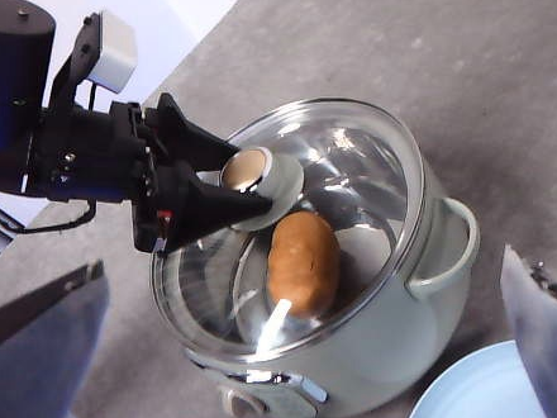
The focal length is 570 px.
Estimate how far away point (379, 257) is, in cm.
52.2
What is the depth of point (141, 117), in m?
0.402
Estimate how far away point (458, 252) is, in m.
0.389
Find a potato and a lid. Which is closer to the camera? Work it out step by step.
Potato: at (304, 255), depth ≈ 44.8 cm
Lid: at (357, 155), depth ≈ 49.7 cm
Comparison: 44.8 < 49.7
Answer: potato
